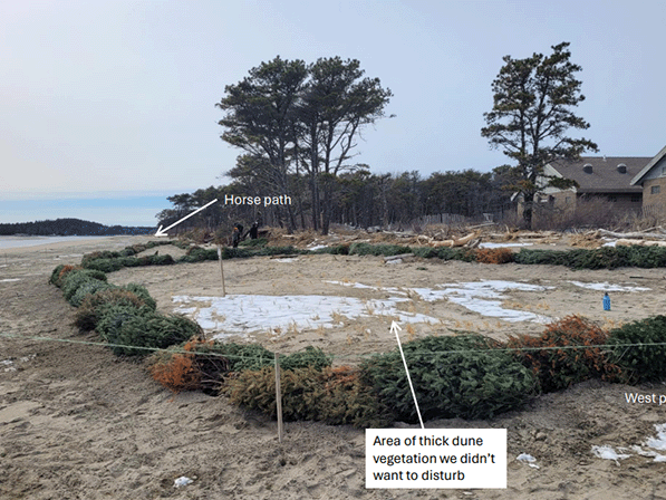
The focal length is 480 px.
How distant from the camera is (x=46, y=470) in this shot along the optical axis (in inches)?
145

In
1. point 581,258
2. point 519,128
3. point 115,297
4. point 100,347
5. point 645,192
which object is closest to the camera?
point 100,347

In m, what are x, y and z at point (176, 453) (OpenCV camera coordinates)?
(-1.25, 1.63, 3.85)

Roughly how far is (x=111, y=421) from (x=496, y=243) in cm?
1800

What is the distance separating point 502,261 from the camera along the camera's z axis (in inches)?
608

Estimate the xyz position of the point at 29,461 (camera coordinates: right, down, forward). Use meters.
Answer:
(-2.42, 1.69, 3.85)

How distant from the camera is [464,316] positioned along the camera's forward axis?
858cm

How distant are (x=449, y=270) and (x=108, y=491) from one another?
12897 mm

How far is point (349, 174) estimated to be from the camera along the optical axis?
36.7 metres

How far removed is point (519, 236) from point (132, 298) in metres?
17.2

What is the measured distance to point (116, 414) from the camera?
15.6ft

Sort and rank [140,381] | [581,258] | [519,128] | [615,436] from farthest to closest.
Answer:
1. [519,128]
2. [581,258]
3. [140,381]
4. [615,436]

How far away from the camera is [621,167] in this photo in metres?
36.3

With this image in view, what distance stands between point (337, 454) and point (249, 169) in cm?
3509

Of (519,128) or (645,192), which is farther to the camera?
(645,192)

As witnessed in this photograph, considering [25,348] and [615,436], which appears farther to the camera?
[25,348]

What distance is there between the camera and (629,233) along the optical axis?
56.1 feet

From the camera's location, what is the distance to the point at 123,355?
667 cm

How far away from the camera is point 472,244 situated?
18.9 metres

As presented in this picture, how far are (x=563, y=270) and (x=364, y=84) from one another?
23531mm

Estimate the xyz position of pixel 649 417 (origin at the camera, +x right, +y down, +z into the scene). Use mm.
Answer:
(2693, 1427, 4001)

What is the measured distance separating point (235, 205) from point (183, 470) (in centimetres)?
5074

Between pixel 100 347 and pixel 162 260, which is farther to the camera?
pixel 162 260
